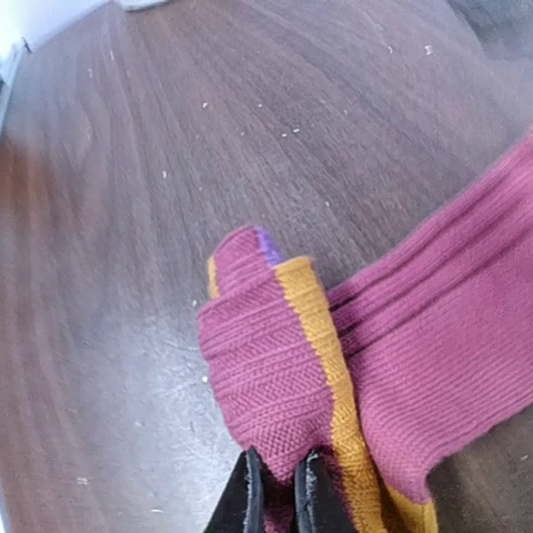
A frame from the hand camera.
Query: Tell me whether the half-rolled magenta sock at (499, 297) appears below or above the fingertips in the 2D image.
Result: Above
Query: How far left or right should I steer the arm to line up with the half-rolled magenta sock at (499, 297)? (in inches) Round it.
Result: Right by 3 inches
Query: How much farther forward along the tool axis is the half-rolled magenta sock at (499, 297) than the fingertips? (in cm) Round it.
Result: Approximately 3 centimeters
